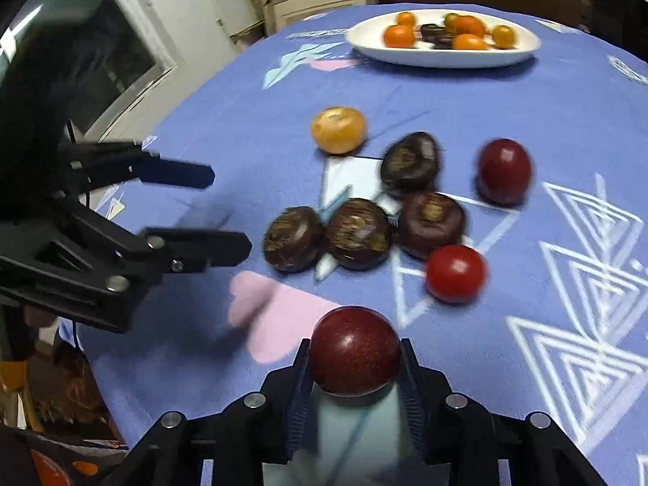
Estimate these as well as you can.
Q1. Would a hand coming straight in from the left edge of the frame pass the dark fruit at (x=353, y=351)'s horizontal position before reaching the red fruit at (x=456, y=269)'s?
A1. yes

Q2. First claim: the dark fruit at (x=353, y=351) is not nearer the camera than the orange fruit at (x=397, y=37). Second claim: the orange fruit at (x=397, y=37) is not nearer the camera than the dark fruit at (x=353, y=351). Which is mistaken, the second claim or the first claim?
A2. the first claim

Q3. To slide the red fruit at (x=456, y=269) horizontally in the image until it touches the dark fruit at (x=353, y=351), which way does the red fruit at (x=456, y=269) move, right or left?
A3. left

